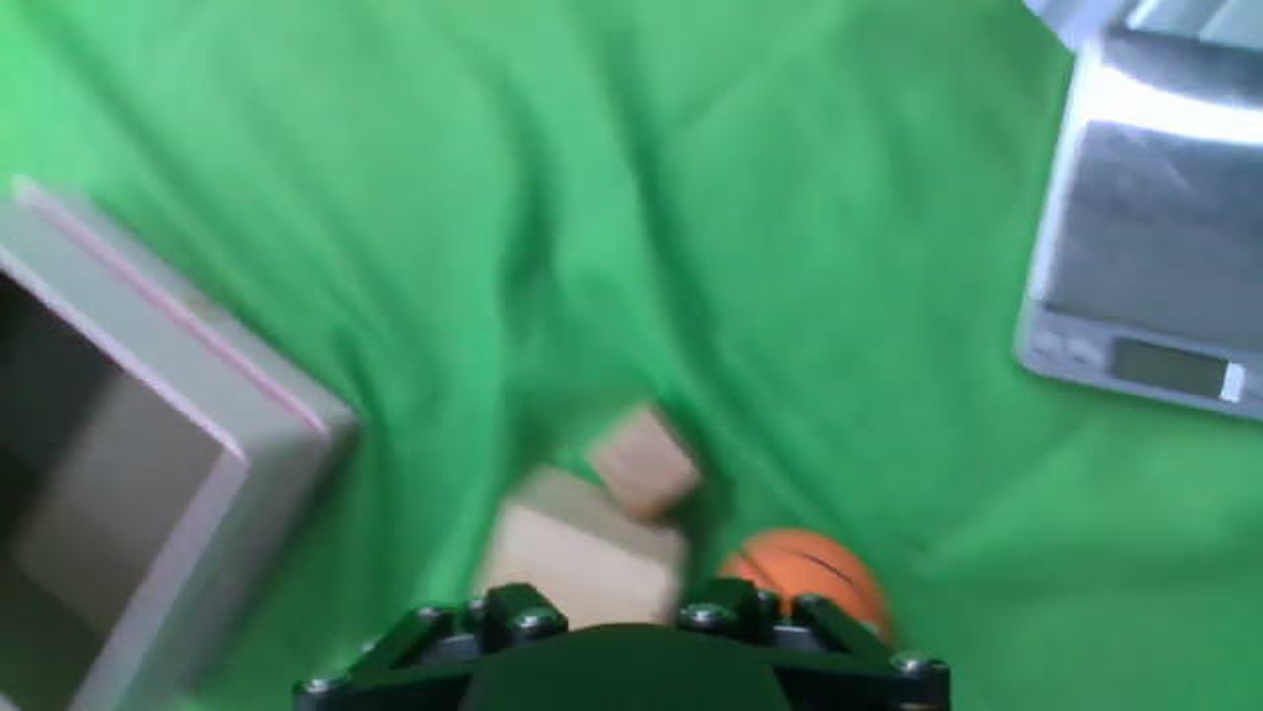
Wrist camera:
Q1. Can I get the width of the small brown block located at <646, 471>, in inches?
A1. Around 1.2 inches across.

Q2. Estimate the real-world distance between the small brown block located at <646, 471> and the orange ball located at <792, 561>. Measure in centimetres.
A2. Roughly 6.1 centimetres.

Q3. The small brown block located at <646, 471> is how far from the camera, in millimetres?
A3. Estimated at 327 millimetres.

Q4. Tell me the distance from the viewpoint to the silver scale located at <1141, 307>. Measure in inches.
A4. Depth: 12.6 inches.

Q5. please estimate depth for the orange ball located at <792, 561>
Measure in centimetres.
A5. Depth: 30.1 centimetres.

